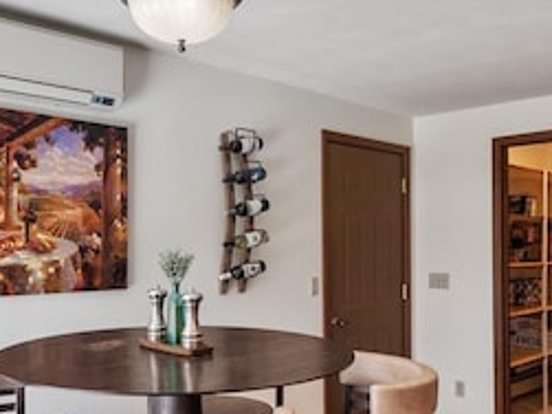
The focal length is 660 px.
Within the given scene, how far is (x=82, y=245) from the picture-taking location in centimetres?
282

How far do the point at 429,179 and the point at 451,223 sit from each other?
0.37m

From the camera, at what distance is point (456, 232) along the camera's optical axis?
4.65 m

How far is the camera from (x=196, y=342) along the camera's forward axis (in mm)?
1852

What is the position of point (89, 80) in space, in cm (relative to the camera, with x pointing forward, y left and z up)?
(273, 78, 52)

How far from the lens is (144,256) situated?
3.09 metres

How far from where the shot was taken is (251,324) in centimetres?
356

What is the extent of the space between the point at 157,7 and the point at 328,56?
169 cm

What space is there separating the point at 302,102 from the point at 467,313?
1872 mm

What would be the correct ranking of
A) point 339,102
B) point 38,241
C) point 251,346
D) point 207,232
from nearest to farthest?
point 251,346
point 38,241
point 207,232
point 339,102

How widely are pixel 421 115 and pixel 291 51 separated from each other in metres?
1.85

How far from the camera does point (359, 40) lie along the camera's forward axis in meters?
3.12

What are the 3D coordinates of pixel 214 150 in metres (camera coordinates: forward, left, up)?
(3.45, 0.33, 0.28)

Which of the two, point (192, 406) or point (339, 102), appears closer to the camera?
point (192, 406)

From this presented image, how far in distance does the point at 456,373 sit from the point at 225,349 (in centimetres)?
314

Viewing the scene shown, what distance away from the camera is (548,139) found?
14.2 ft

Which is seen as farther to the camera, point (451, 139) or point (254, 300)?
point (451, 139)

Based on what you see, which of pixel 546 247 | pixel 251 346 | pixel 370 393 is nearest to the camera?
pixel 370 393

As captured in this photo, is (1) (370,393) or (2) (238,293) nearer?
(1) (370,393)

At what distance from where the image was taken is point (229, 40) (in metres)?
3.09

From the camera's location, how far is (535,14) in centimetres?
283

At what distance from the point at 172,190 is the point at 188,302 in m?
1.43

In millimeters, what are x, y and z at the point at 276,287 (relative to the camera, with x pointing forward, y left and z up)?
(3707, 8, -463)
